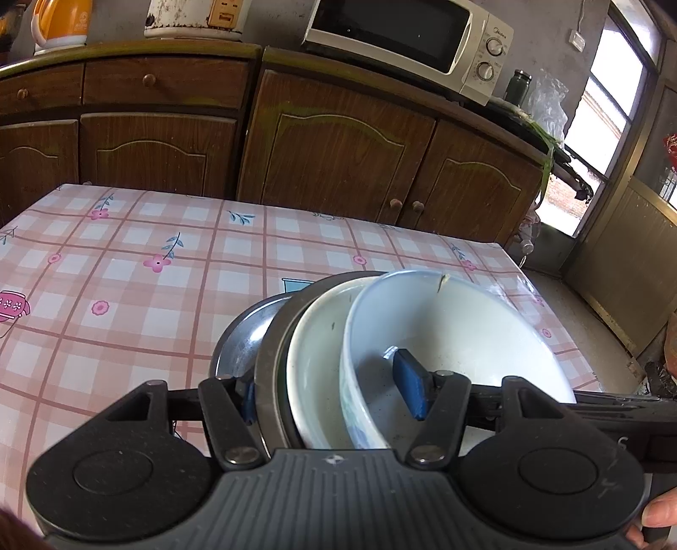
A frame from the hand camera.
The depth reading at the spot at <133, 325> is 24.2cm.
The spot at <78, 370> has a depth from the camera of 18.8cm.
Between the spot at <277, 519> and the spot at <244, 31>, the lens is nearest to the spot at <277, 519>.
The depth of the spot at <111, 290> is 26.0cm.
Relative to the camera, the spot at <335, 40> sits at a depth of 49.6cm.
